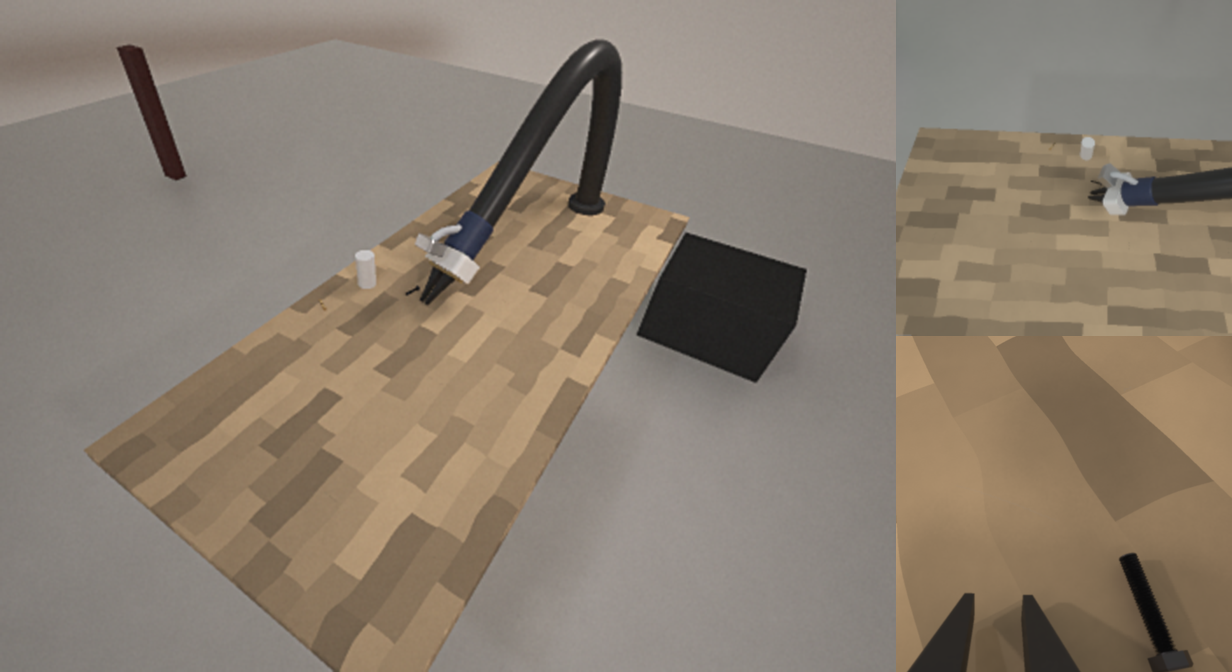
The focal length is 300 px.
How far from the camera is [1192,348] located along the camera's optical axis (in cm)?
16.2

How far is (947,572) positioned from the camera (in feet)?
0.338

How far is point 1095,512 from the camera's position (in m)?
0.115

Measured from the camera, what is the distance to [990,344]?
0.177 metres

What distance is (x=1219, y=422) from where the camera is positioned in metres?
0.136

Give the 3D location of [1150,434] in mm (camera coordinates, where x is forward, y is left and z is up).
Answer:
(134, -35, 29)

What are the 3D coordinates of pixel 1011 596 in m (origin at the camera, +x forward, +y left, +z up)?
(0.099, 0.017, -0.031)

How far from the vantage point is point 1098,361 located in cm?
16.2

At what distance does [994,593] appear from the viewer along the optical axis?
0.326 feet

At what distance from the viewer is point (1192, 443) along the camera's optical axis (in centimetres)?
13.1

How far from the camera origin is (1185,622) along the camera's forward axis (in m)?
0.095

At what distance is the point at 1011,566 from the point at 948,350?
0.147 metres

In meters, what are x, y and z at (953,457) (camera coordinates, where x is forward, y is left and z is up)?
(0.132, 0.051, 0.022)

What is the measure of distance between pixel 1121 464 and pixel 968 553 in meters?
0.070
